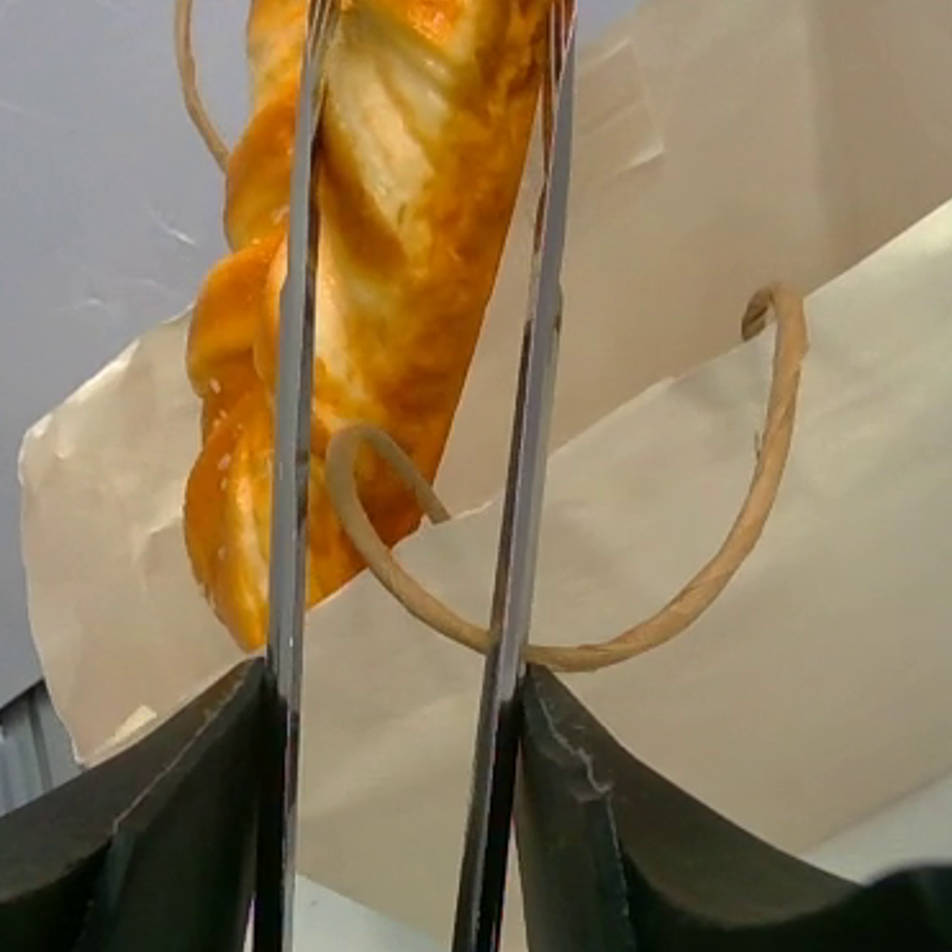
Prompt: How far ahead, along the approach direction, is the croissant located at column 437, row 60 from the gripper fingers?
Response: 3.6 inches

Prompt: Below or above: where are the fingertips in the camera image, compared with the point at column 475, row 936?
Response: above

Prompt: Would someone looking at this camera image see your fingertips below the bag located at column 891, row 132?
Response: yes

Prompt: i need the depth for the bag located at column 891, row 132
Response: 10.8 inches

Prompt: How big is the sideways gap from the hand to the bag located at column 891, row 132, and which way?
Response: 5.2 inches right

